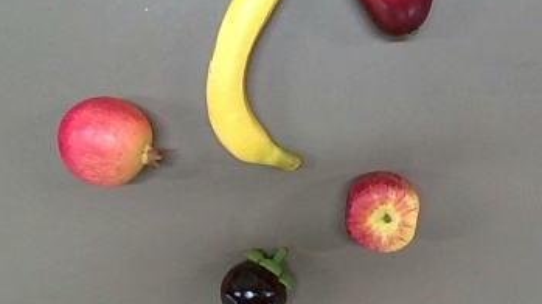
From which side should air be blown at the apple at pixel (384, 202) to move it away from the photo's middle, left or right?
left
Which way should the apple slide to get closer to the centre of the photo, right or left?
left
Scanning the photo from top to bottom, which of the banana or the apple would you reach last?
the apple
